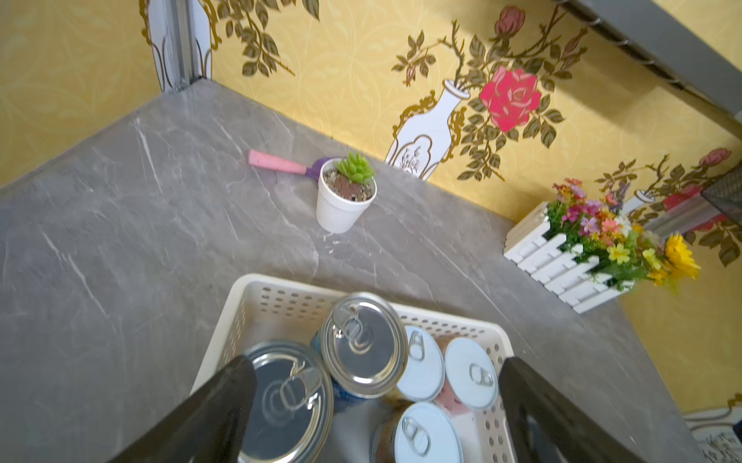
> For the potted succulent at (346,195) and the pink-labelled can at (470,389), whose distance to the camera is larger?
potted succulent
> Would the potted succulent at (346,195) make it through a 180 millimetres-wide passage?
Yes
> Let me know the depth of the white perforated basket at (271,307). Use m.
0.298
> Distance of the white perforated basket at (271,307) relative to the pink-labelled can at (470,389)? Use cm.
24.6
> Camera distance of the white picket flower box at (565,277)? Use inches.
21.6
